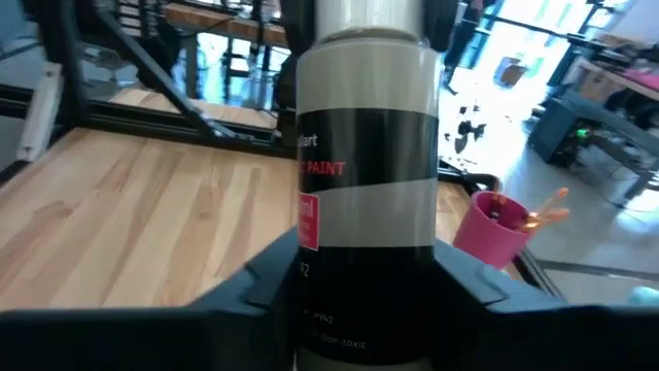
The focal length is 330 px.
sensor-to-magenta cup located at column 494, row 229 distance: 372 mm.
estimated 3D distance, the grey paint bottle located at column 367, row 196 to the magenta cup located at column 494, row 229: 354 mm.
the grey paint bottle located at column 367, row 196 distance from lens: 70 mm.
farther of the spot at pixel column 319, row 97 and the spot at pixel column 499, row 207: The spot at pixel column 499, row 207.
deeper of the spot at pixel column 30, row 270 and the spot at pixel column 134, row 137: The spot at pixel column 134, row 137.
